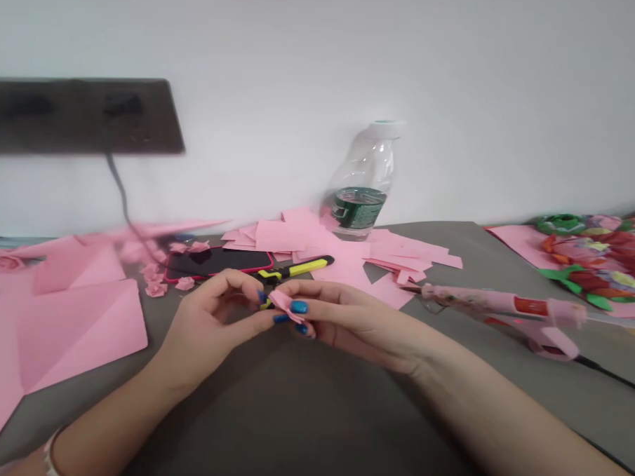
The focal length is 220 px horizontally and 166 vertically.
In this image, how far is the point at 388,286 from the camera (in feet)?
1.057

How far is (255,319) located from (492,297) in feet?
0.726

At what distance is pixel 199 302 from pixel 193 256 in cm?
17.3

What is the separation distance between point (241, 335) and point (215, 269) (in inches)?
7.07

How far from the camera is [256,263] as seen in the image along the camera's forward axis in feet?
1.041

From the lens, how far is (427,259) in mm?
359

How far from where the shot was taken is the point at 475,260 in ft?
1.338

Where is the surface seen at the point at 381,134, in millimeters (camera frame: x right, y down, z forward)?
(62, -143, 254)

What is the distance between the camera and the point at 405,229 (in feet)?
1.450

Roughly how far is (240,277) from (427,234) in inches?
14.02

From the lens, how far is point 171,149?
8.14 inches

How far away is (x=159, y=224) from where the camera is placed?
0.965 feet

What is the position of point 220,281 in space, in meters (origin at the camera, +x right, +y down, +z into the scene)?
(-0.078, 0.048, 0.168)

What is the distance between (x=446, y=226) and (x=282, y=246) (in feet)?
1.004

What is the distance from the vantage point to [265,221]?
0.341 meters

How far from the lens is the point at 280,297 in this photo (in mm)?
168

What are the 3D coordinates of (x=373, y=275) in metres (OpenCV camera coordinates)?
(0.070, 0.068, 0.336)
